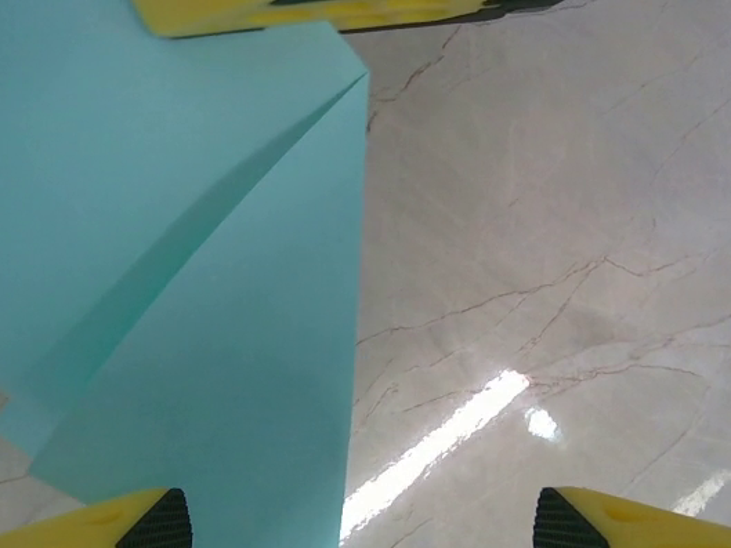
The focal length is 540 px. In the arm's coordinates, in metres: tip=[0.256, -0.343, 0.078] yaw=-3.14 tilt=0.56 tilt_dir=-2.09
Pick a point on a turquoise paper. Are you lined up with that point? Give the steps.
Turquoise paper: pixel (141, 206)
Where the gripper would land: (318, 470)
Error right in the image ≈ -0.037 m
Error up in the image ≈ 0.056 m
Image right, in the arm's axes = (cos(yaw), sin(yaw)) = (cos(-3.14), sin(-3.14)) = (-1.000, -0.002)
Image up, in the arm's axes = (-sin(yaw), cos(yaw)) = (0.002, -1.000)
Move = error right * image right + error up * image up = -0.037 * (-1.000, -0.002) + 0.056 * (0.002, -1.000) = (0.037, -0.056) m
Goal = tip + move = (0.256, -0.343) + (0.037, -0.056) = (0.293, -0.399) m
Length of the move = sqrt(0.037^2 + (-0.056)^2) = 0.067 m
Lined up (within 0.02 m)? 0.067 >= 0.02, so no
